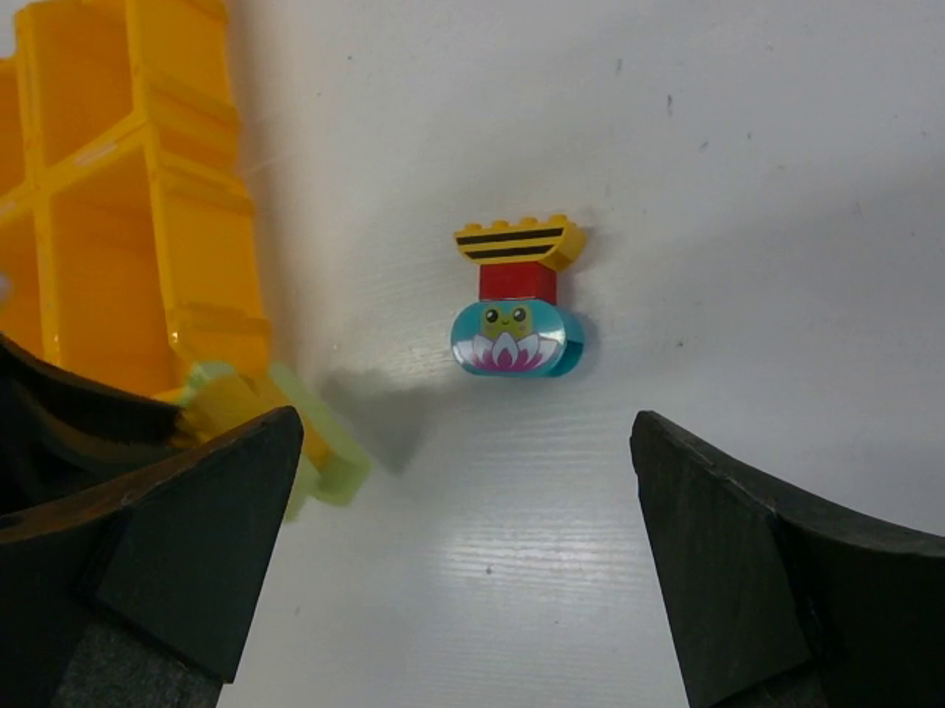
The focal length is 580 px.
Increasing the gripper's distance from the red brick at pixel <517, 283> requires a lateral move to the left.
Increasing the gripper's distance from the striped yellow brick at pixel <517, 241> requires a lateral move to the left.
